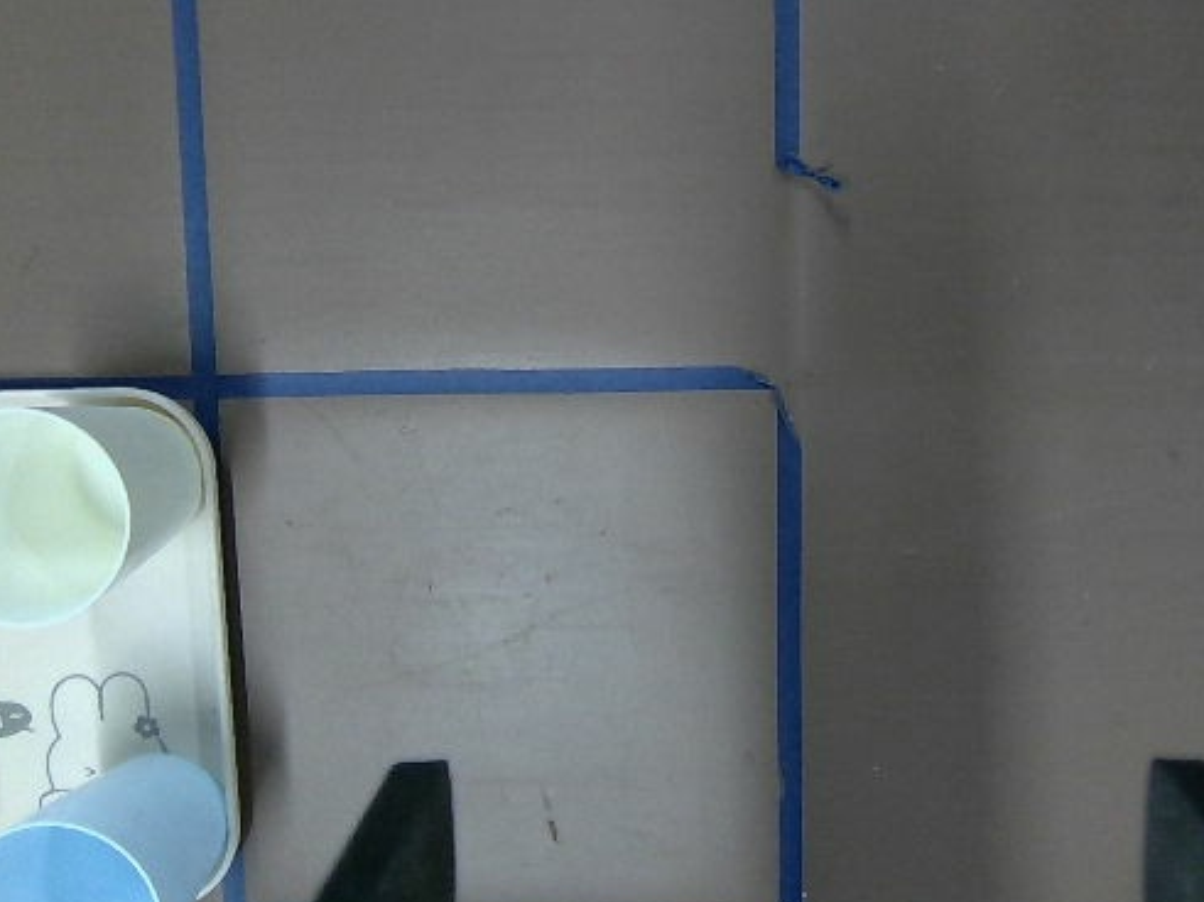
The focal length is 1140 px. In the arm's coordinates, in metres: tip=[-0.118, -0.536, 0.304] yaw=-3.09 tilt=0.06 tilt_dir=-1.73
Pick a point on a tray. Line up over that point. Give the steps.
Tray: pixel (47, 707)
Going straight down, the gripper lands at: (749, 471)
Gap right in the picture ~ -0.301 m
Gap up in the picture ~ -0.095 m
Picture right, in the arm's axes = (cos(yaw), sin(yaw)) = (cos(-3.09), sin(-3.09)) = (-0.999, -0.052)
Picture up, in the arm's axes = (-sin(yaw), cos(yaw)) = (0.052, -0.999)
Move = gap right * picture right + gap up * picture up = -0.301 * (-0.999, -0.052) + (-0.095) * (0.052, -0.999) = (0.296, 0.111) m
New position = tip + move = (-0.118, -0.536) + (0.296, 0.111) = (0.178, -0.425) m
Length of the move = sqrt(0.296**2 + 0.111**2) = 0.316 m
Lined up before moving (within 0.02 m)? 0.316 >= 0.02, so no
